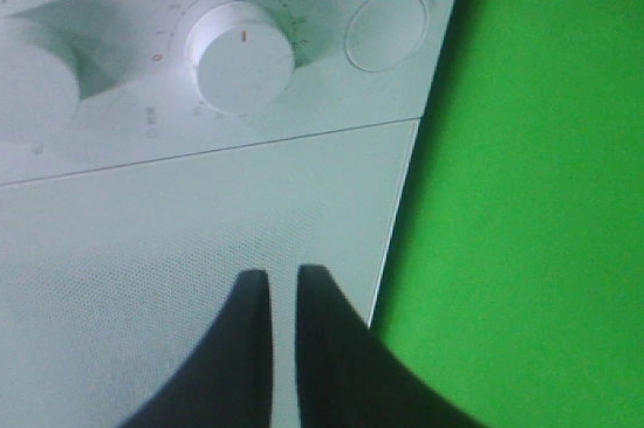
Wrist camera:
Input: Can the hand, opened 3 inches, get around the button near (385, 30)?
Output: yes
